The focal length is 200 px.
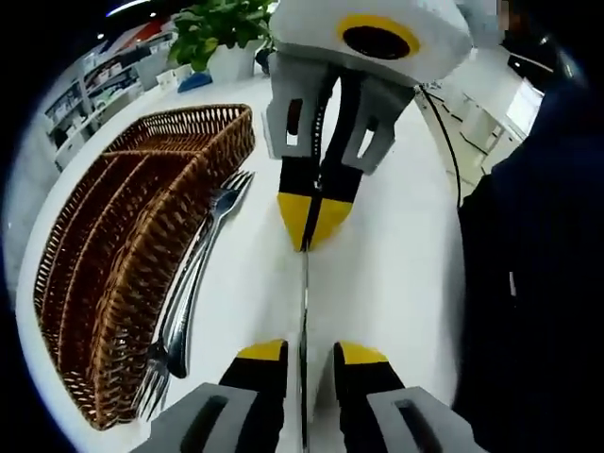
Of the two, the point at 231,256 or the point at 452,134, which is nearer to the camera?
the point at 231,256

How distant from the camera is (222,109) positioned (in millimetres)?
182

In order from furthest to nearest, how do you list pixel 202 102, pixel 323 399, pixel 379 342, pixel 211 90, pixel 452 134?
pixel 452 134 > pixel 211 90 > pixel 202 102 > pixel 379 342 > pixel 323 399

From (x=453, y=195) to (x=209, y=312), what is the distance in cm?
29.8

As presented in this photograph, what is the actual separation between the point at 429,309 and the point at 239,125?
0.244 metres

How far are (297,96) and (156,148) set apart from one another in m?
0.274

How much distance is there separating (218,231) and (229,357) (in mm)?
101

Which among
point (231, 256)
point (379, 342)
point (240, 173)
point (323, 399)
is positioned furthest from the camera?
point (240, 173)

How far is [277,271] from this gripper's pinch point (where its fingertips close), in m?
0.044

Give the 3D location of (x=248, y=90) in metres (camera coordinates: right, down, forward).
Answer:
(-0.145, -0.347, 0.331)

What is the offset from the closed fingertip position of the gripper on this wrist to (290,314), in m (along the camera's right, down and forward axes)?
(-0.013, -0.002, 0.006)

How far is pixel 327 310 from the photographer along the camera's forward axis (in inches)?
5.27

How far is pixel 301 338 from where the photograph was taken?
12.3 centimetres

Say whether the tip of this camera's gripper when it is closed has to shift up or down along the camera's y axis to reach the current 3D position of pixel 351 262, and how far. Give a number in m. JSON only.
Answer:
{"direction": "up", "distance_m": 0.036}

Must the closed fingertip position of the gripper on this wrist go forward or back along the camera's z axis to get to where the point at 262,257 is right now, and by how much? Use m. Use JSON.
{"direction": "forward", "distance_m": 0.025}

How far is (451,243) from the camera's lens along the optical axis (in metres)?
0.173

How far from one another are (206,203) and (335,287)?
0.133 metres

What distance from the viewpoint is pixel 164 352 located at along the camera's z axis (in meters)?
0.101

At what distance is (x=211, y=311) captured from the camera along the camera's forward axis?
0.124 meters

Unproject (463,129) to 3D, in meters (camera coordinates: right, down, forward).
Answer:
(2.124, -1.616, 1.847)

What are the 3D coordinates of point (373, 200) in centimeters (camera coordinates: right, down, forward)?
(5.9, -4.3, 18.8)

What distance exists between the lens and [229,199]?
0.518 ft

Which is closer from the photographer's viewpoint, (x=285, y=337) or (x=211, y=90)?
(x=285, y=337)

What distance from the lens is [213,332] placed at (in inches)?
4.63

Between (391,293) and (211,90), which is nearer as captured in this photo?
(391,293)

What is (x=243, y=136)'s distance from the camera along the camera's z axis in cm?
18.2

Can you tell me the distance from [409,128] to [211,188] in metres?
0.338
